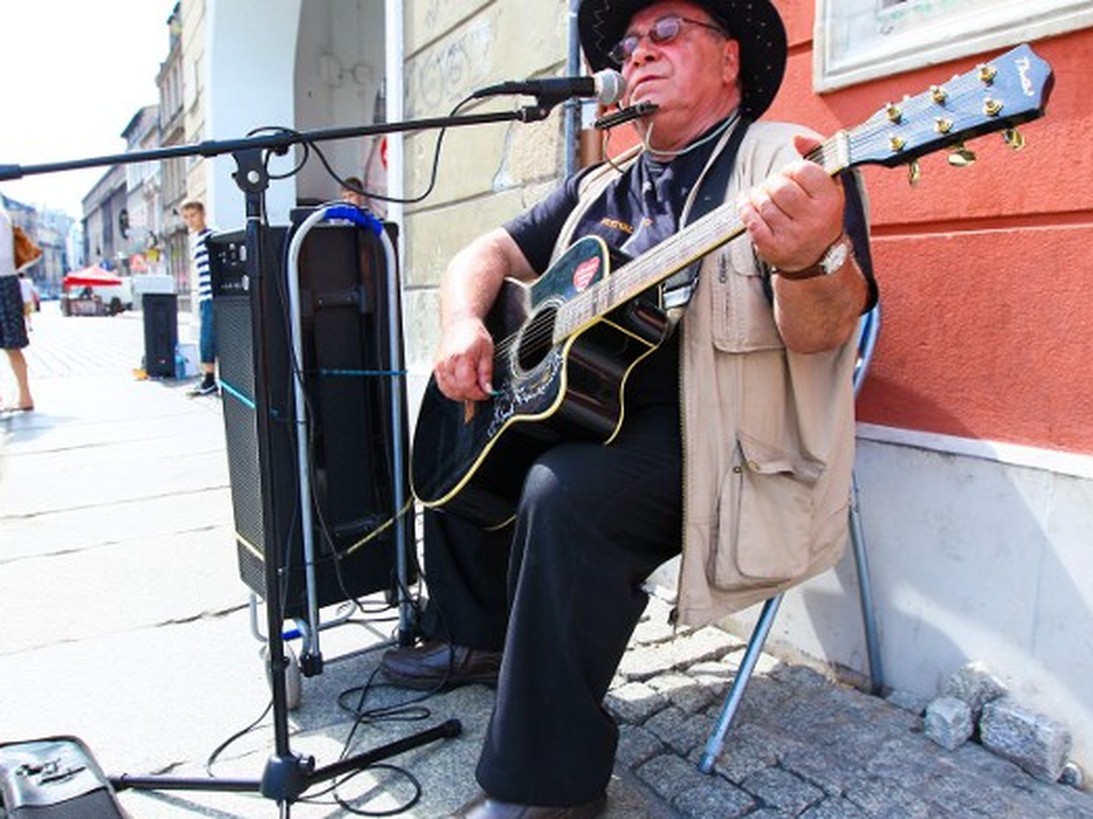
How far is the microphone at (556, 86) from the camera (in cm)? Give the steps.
Opposite edges: (473, 91), (623, 90)
Real span parallel to the image plane ≈ 27.6 cm
Span in pixels = √((623 − 473)² + (91 − 90)²) = 150 px
Focal length ≈ 860 px
Depth = focal length × real span / span in pixels = 860 × 27.6 / 150 = 158.2 cm
